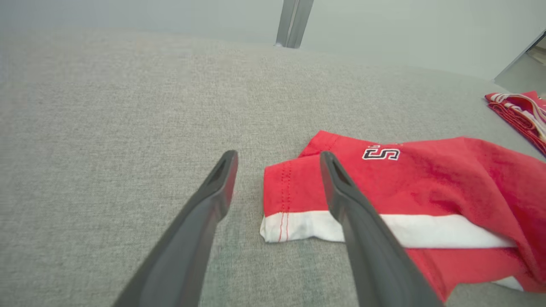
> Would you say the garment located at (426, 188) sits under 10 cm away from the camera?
no
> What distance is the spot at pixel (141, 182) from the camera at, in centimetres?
approximately 14.8 cm
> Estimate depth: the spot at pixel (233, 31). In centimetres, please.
approximately 58.7 cm
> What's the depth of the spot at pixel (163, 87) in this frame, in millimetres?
approximately 212 mm
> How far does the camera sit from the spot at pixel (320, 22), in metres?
approximately 0.597 m
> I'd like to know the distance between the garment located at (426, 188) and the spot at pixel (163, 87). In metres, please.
approximately 0.251 m
